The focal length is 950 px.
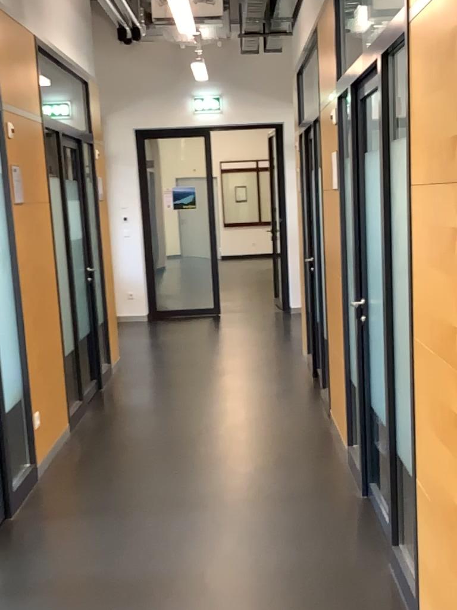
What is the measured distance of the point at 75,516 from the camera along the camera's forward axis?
4746 millimetres

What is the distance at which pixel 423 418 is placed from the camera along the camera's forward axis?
3.05 meters

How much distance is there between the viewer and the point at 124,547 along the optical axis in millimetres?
4286

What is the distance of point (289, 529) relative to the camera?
438 cm

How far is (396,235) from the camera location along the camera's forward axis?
3784 mm

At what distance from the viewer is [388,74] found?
4140mm

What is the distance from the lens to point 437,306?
2.82 meters

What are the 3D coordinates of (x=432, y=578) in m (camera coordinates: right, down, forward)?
(0.66, 0.89, 3.02)

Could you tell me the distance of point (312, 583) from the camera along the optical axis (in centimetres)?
376

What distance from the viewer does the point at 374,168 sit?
4.39 m
